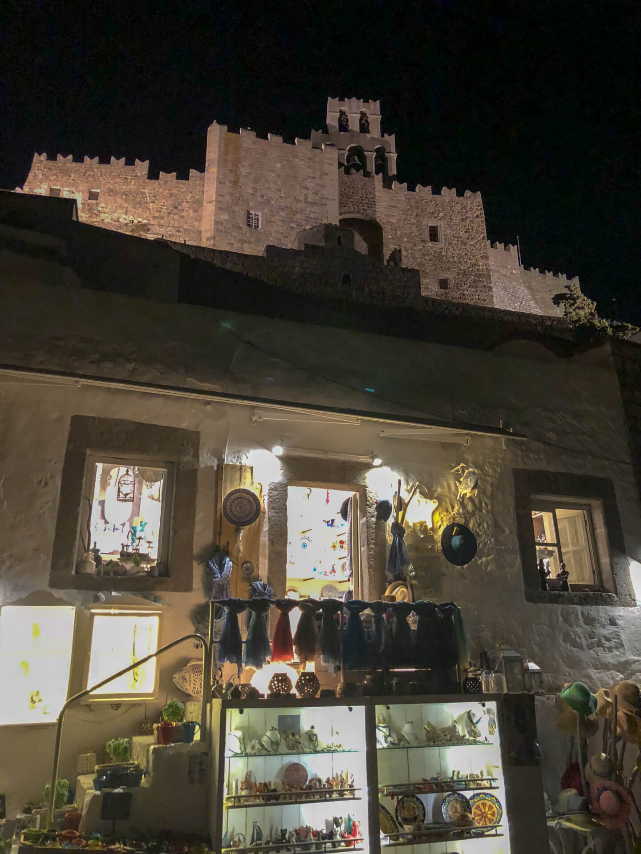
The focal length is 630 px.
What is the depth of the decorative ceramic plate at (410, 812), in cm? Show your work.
Opposite edges: (410, 794), (410, 825)
Physical size: about 28.3 cm
Apparent size = 825 - 794 = 31 px
Distance = focal length * physical size / apparent size = 630 * 28.3 / 31 = 575.1 cm
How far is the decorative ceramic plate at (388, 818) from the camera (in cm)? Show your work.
Opposite edges: (382, 804), (386, 835)
Physical size: about 27.3 cm
Apparent size = sqrt((386 - 382)^2 + (835 - 804)^2) = 31 px
Distance = focal length * physical size / apparent size = 630 * 27.3 / 31 = 554.8 cm
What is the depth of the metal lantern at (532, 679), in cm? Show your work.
Opposite edges: (532, 661), (534, 693)
Physical size: about 34.8 cm
Apparent size = sqrt((534 - 532)^2 + (693 - 661)^2) = 32 px
Distance = focal length * physical size / apparent size = 630 * 34.8 / 32 = 685.1 cm
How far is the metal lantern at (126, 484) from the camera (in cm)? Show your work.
Opposite edges: (126, 469), (126, 502)
Physical size: about 36.9 cm
Apparent size = 502 - 469 = 33 px
Distance = focal length * physical size / apparent size = 630 * 36.9 / 33 = 704.5 cm
